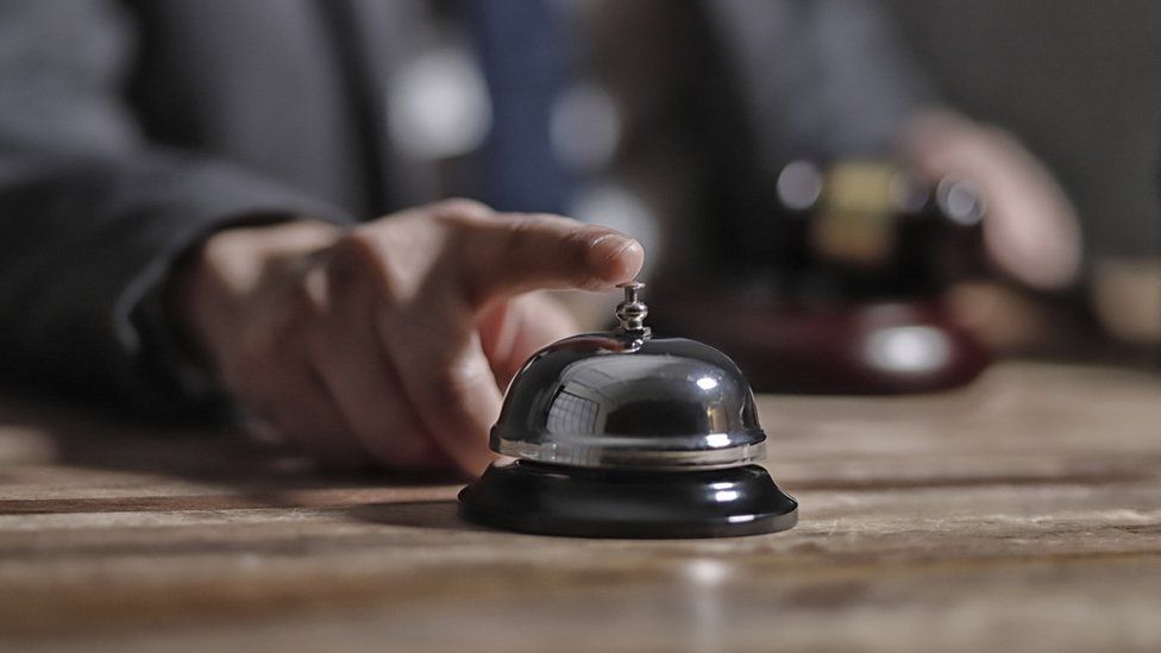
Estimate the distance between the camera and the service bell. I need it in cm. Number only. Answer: 47.3
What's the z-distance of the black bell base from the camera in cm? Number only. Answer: 47.0
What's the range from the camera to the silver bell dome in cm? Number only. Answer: 47.6
